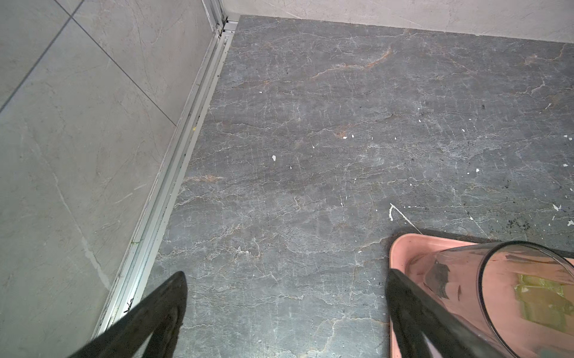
Tell me how much farther the gripper must advance to line up with the salmon-pink tray seen at (404, 248). 14.8 cm
Compute the lateral displacement of the salmon-pink tray seen at (404, 248) from the center of the fingertips. 17.1 cm to the right
